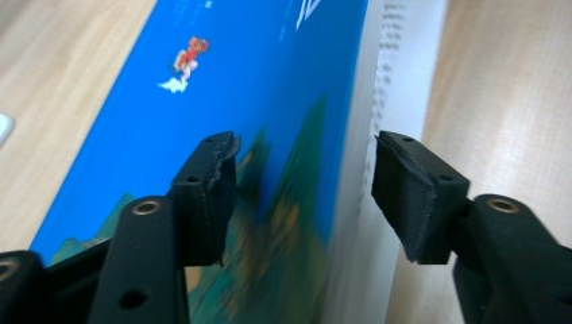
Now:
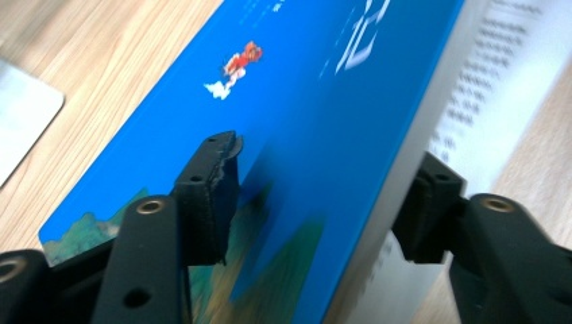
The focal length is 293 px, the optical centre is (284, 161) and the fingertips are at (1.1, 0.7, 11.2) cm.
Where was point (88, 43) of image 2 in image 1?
[36, 64]
